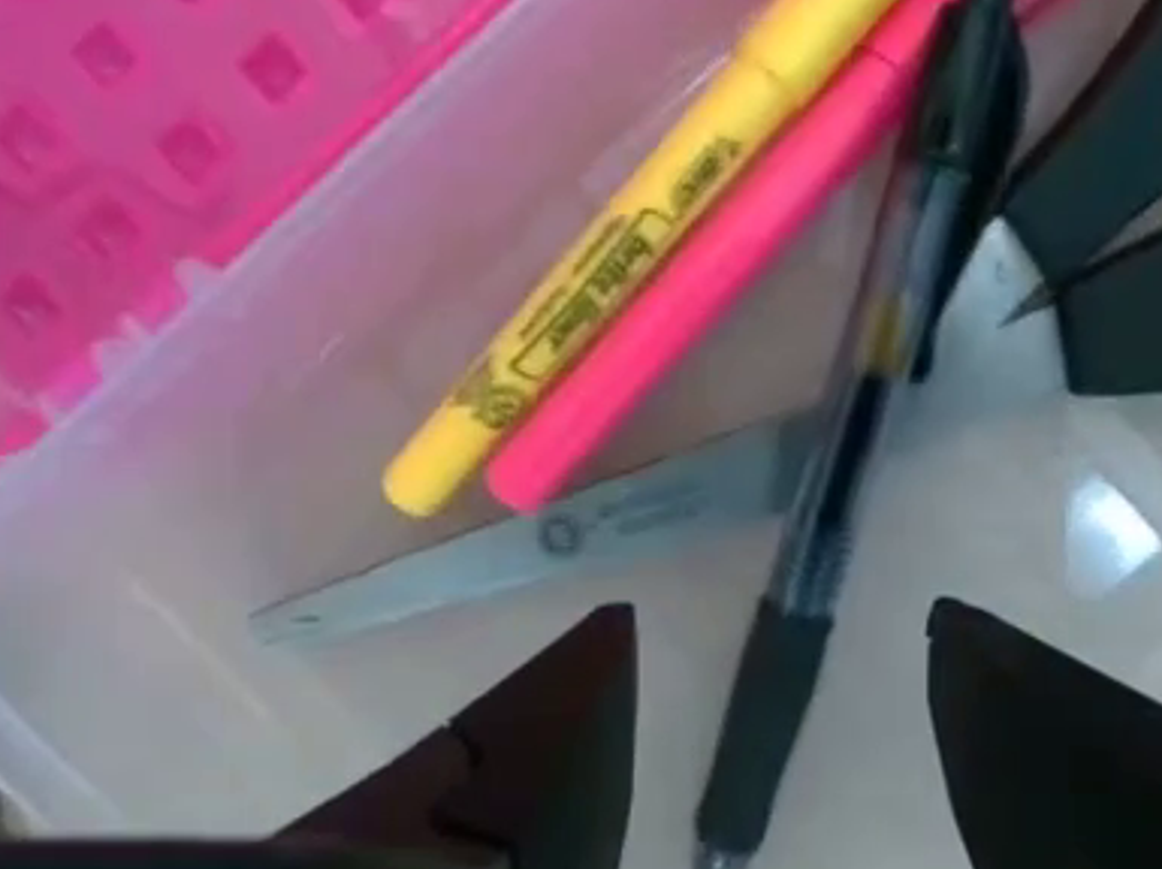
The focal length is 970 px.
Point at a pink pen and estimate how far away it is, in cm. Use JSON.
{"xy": [819, 152], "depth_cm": 11.1}
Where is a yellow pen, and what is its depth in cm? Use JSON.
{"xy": [577, 291], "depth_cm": 11.3}
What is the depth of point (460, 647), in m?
0.138
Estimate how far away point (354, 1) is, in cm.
12.5
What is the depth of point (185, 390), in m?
0.133
